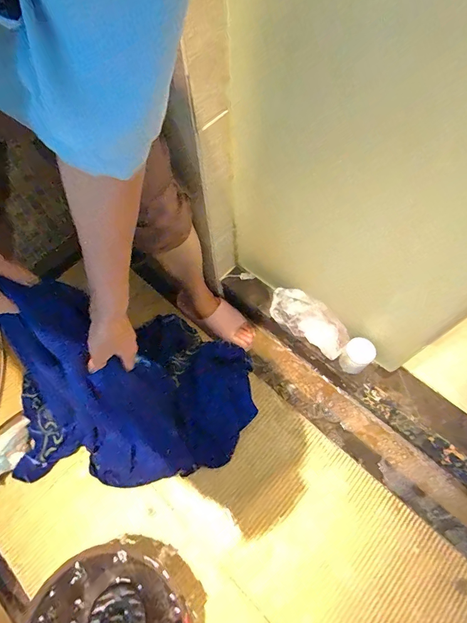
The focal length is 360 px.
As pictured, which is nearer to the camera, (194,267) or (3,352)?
(194,267)

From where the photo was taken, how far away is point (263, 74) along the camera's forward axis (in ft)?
1.567

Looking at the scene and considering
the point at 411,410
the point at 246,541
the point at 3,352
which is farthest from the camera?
the point at 3,352

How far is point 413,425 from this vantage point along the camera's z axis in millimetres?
815

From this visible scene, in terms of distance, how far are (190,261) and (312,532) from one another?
0.629 metres

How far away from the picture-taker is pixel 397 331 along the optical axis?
2.378ft

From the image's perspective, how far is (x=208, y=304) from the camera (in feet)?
2.938

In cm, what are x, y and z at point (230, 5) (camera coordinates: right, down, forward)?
(-0.4, -37.0, 42.6)

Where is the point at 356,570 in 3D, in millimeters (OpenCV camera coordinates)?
(240, 508, 738)

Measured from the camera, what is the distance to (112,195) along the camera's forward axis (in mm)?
379

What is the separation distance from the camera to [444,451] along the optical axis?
798 millimetres

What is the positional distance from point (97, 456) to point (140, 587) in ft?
0.910

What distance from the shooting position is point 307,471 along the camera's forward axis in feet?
2.684

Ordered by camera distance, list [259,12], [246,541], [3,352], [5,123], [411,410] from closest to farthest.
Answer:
[5,123]
[259,12]
[246,541]
[411,410]
[3,352]

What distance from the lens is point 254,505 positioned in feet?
2.616

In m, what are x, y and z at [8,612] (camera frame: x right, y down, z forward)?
(-0.454, 0.604, 0.722)

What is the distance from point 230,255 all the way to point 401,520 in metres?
0.672

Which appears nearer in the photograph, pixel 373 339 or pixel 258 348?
pixel 373 339

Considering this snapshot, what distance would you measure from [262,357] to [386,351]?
0.978 feet

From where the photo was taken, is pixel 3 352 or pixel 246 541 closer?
pixel 246 541

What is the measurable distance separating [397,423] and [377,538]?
23.2 cm

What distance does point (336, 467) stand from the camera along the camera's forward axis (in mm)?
808

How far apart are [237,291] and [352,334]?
331 mm
